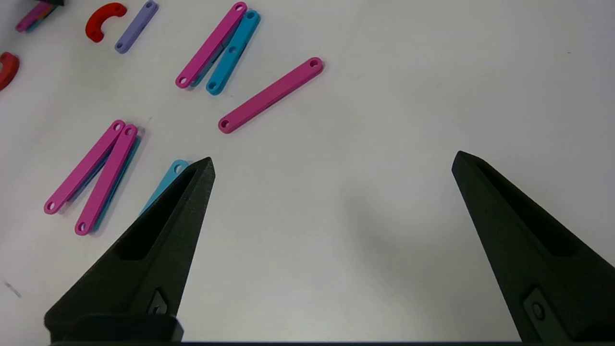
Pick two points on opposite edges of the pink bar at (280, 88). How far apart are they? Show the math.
Actual span ≈ 12.7 cm
Edges: (220, 129), (321, 61)
Apparent span = √((321 - 220)² + (129 - 61)²) = 122 px
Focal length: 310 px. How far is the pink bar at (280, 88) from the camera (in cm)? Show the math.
Distance = focal length × actual span / apparent span = 310 × 12.7 / 122 = 32.3 cm
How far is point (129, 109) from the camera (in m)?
0.380
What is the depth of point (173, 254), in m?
0.087
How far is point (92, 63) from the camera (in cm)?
43.0
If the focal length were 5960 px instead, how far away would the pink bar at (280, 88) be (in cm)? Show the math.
Distance = focal length × actual span / apparent span = 5960 × 12.7 / 122 = 620.4 cm
